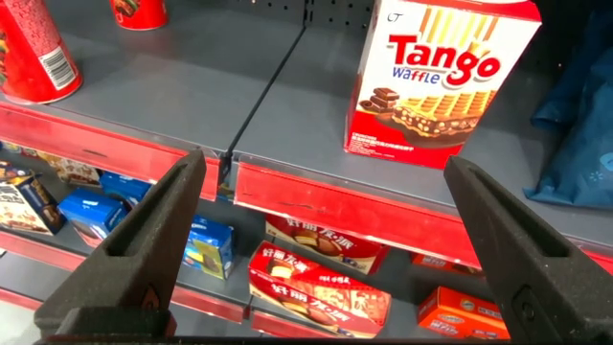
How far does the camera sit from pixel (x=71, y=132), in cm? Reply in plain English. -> The distance from the camera to pixel (x=71, y=132) is 30.7 cm.
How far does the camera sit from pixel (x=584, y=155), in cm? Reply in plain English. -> The distance from the camera to pixel (x=584, y=155) is 25.6 cm.
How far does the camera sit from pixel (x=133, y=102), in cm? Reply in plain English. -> The distance from the camera to pixel (x=133, y=102) is 32.8 cm.
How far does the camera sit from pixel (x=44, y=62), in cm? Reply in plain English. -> The distance from the camera to pixel (x=44, y=62) is 29.8 cm.
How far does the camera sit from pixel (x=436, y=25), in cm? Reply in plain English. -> The distance from the camera to pixel (x=436, y=25) is 20.7 cm.
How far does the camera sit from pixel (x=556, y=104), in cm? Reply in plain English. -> The distance from the camera to pixel (x=556, y=104) is 35.3 cm.
